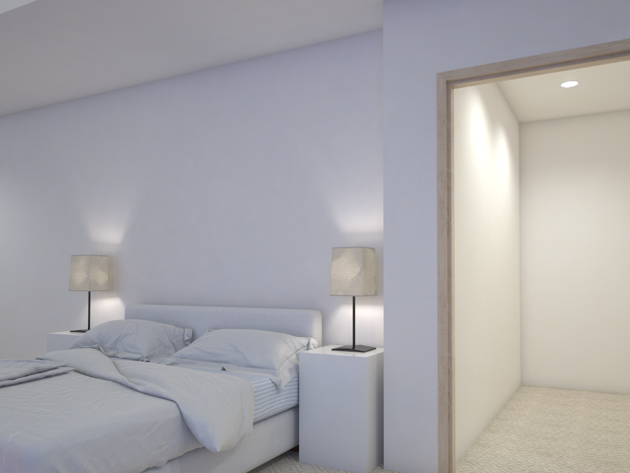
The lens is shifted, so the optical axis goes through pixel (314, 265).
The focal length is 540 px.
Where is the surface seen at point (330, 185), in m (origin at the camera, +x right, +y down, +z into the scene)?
(0.09, -0.50, 3.40)

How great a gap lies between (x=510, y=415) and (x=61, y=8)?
394cm

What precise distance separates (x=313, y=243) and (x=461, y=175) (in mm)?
987

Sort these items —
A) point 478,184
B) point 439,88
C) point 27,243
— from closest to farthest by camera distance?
point 439,88 < point 478,184 < point 27,243

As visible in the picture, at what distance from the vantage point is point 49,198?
15.4 ft

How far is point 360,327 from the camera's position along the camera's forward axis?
3283mm

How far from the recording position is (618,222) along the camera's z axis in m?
4.83

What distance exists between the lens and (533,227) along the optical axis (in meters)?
5.16

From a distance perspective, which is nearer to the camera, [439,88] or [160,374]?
[160,374]

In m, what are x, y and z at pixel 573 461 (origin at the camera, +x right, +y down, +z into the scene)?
(1.42, 1.08, 3.00)

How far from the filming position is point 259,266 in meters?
3.64

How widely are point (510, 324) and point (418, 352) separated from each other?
7.07ft

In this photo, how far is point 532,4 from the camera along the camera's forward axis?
2.58 m

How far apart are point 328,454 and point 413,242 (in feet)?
3.97

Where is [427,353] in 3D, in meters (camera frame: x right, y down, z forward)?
(0.58, 0.45, 2.78)

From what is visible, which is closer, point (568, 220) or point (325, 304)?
point (325, 304)

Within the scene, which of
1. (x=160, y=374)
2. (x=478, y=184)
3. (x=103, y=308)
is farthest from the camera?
(x=103, y=308)

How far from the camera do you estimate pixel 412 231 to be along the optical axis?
283 cm

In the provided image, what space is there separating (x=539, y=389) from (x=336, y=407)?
2.85 meters

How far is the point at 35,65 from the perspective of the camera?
3.83m

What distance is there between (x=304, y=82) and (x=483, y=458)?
8.24ft

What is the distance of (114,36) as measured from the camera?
3.37 meters
